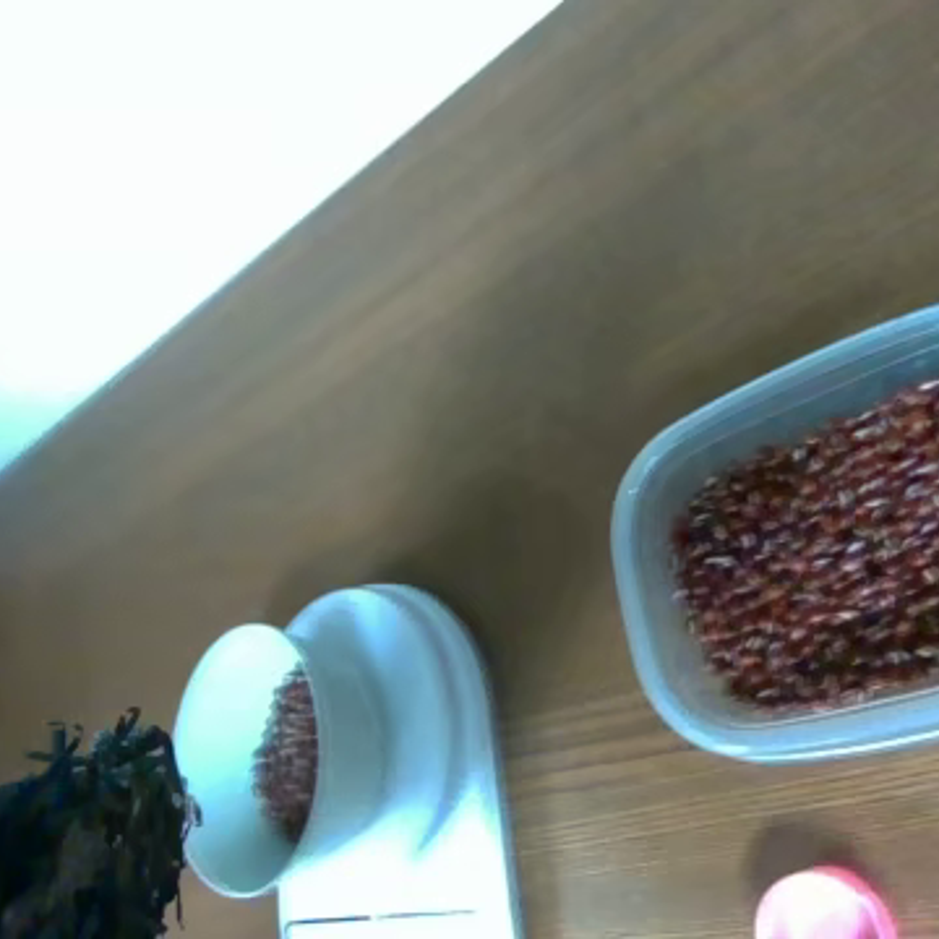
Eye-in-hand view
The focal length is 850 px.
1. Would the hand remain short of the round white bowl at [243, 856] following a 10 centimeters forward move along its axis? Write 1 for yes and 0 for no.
1
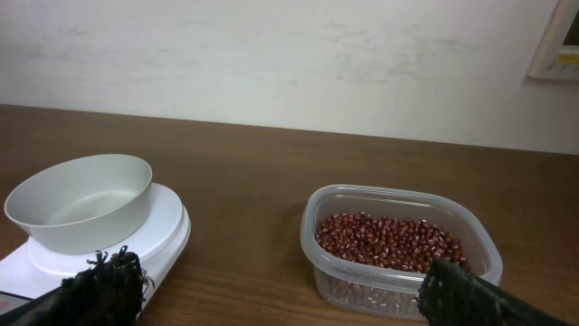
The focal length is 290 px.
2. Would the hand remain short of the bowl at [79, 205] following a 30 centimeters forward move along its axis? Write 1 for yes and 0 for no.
0
